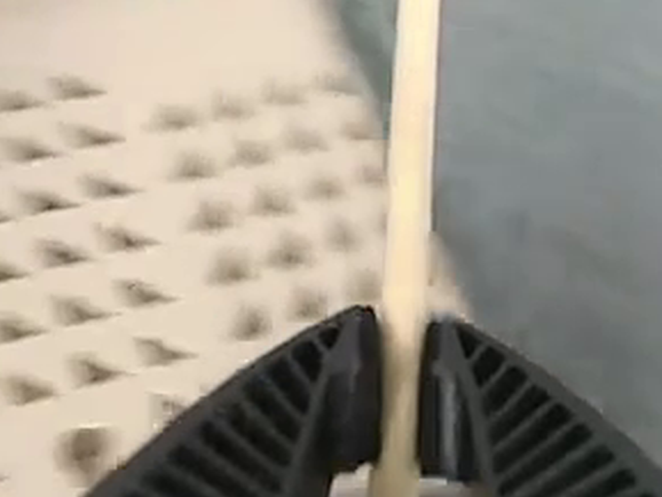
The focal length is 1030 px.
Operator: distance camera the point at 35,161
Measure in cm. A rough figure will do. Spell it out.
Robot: Twenty-nine centimetres.
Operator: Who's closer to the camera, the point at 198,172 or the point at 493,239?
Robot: The point at 198,172.
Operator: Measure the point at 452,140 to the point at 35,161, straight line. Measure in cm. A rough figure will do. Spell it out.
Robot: Fifteen centimetres.
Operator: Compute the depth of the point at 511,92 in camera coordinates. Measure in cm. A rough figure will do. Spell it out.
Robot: Thirty-nine centimetres.
